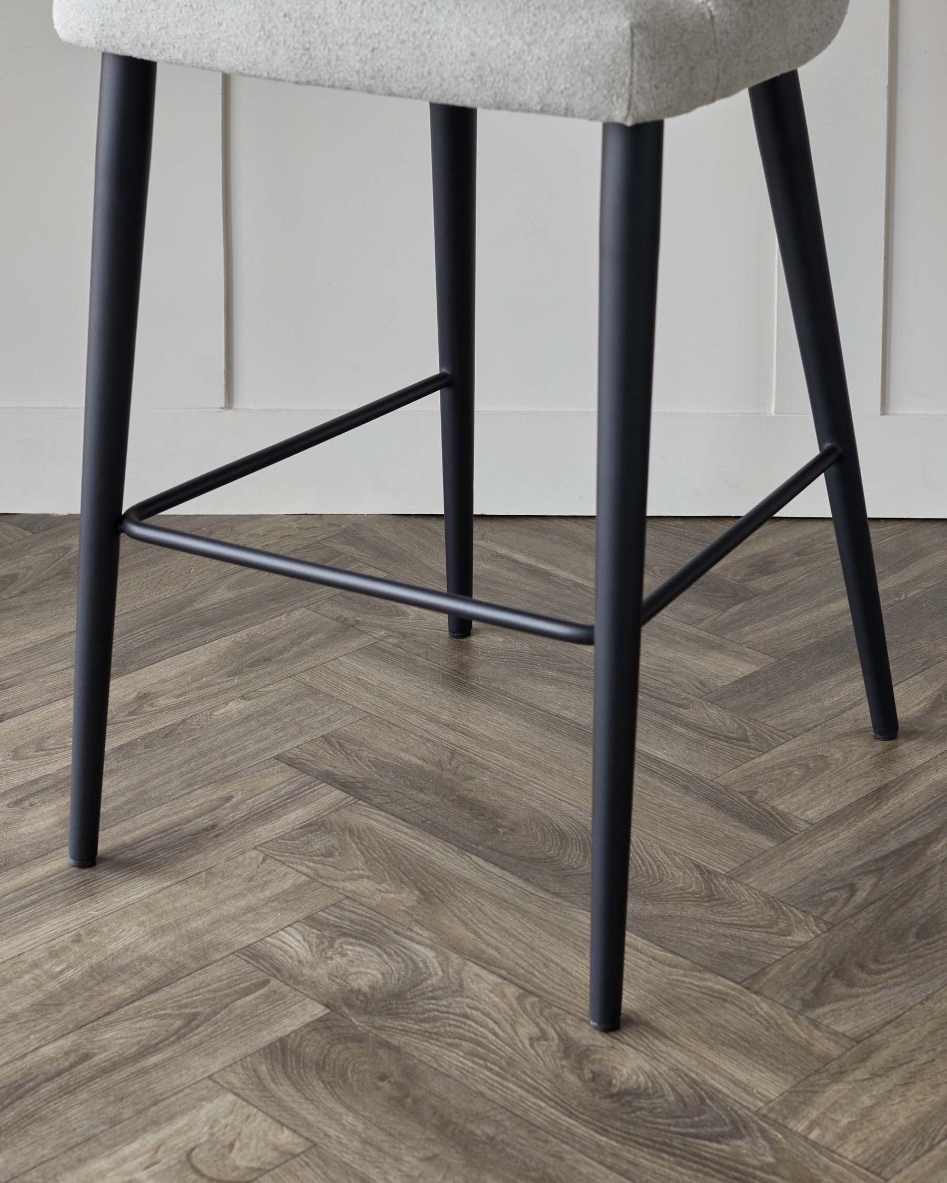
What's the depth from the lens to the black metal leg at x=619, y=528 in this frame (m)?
Approx. 1.45 metres
